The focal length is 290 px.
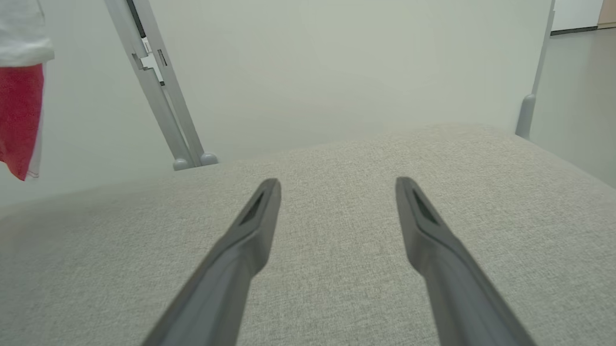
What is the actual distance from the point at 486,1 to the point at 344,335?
79.6cm

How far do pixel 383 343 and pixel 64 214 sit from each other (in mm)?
391

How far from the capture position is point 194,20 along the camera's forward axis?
23.98 inches

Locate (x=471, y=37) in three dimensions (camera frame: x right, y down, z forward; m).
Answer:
(0.408, -0.338, 0.681)

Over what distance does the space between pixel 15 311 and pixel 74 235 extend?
3.54 inches

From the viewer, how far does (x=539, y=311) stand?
0.177 meters

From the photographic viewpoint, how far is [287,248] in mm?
255

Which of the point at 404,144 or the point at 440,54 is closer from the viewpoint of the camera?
the point at 404,144

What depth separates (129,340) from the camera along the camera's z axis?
8.15 inches

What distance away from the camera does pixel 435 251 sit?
76 millimetres

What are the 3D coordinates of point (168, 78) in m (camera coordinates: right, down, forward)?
(-0.310, -0.213, 0.663)

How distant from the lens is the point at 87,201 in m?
0.388

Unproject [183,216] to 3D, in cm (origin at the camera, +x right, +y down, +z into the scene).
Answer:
(-13.1, 4.6, 31.8)

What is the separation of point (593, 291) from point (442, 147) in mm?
222

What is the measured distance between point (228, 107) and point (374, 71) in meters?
0.366

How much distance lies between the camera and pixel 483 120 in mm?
799

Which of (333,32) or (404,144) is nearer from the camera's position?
(404,144)

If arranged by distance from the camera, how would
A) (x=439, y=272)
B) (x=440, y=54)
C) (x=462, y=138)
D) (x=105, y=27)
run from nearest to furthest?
1. (x=439, y=272)
2. (x=462, y=138)
3. (x=105, y=27)
4. (x=440, y=54)

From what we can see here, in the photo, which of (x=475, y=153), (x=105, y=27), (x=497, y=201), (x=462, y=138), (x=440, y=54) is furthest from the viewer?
(x=440, y=54)

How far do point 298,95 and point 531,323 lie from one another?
629 mm

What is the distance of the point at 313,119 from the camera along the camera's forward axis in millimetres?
746

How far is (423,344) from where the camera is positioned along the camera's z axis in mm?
174

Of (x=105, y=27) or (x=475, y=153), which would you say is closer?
(x=475, y=153)
